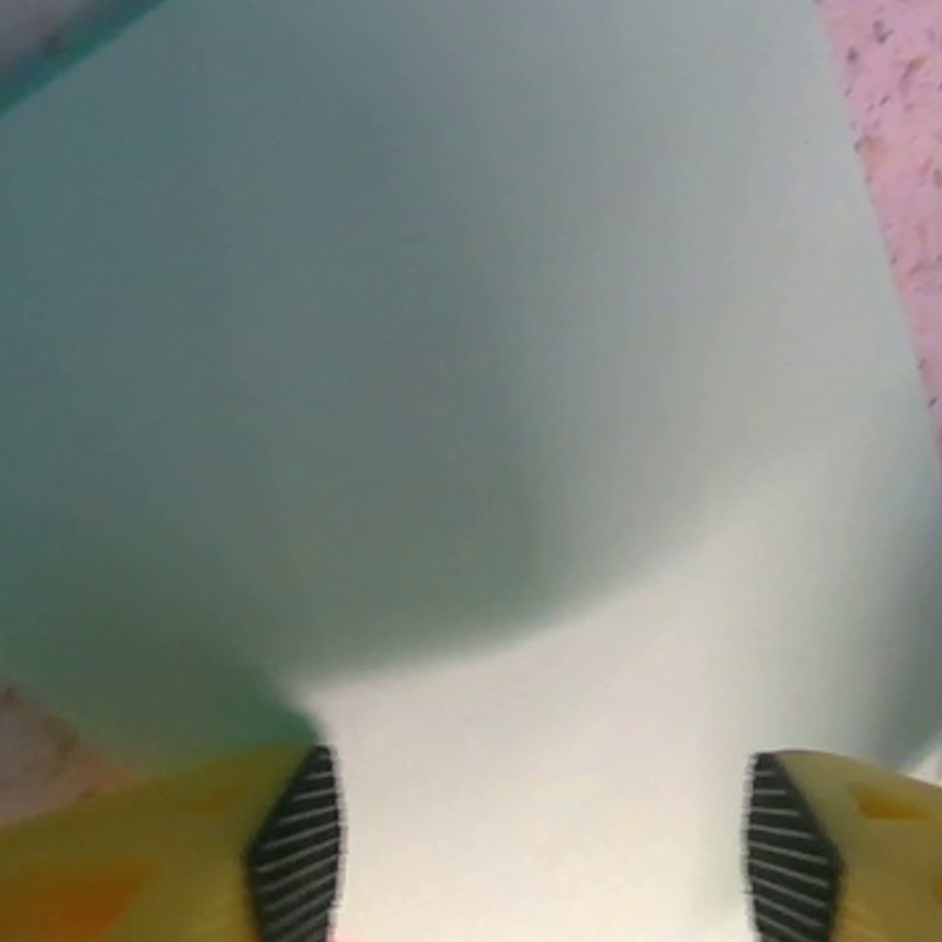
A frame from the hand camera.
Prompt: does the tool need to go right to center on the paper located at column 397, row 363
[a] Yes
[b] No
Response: b

